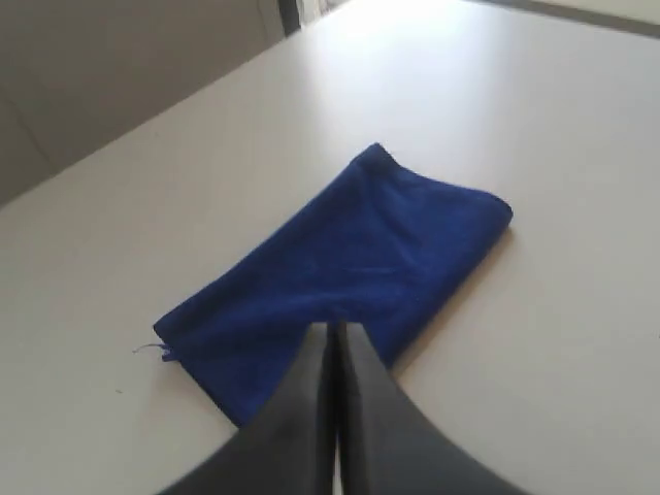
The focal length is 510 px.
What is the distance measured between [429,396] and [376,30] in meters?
0.621

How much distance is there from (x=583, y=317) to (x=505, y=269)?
0.070m

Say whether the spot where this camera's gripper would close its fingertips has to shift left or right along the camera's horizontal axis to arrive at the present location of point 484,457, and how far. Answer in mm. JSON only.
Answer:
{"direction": "right", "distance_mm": 99}

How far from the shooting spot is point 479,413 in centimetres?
35.2

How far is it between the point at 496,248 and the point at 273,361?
0.221 meters

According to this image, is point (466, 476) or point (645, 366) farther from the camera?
point (645, 366)

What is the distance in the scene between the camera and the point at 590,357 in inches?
14.55

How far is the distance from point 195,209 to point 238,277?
5.58 inches

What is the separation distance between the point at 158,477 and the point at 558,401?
27.9 cm

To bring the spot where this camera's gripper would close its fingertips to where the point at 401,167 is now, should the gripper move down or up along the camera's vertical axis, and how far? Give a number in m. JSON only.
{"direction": "up", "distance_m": 0.092}

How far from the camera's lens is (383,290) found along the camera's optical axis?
425 millimetres

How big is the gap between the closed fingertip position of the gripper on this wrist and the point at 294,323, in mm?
295

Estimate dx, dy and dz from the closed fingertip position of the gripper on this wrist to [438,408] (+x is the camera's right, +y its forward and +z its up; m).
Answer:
(0.076, 0.238, -0.097)

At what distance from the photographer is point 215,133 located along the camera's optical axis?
0.659m

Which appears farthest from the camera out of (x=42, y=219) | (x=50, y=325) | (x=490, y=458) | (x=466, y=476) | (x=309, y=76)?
(x=309, y=76)

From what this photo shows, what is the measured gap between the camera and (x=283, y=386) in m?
0.087

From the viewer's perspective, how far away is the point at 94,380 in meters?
0.418

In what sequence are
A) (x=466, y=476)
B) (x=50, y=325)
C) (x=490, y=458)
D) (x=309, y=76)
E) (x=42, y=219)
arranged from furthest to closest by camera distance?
(x=309, y=76)
(x=42, y=219)
(x=50, y=325)
(x=490, y=458)
(x=466, y=476)

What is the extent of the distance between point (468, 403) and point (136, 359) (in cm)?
26.7

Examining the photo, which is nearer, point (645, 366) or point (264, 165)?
point (645, 366)

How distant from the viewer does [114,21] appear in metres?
0.910

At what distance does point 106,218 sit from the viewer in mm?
566

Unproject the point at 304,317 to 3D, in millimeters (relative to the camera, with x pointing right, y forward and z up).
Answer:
(-19, 411, -75)

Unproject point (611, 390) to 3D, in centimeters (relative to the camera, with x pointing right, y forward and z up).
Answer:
(19.3, 35.0, -11.3)

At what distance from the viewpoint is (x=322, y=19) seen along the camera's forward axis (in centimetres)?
87.5

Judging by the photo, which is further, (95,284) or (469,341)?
(95,284)

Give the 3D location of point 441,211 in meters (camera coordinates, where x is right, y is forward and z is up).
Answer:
(0.106, 0.475, 0.012)
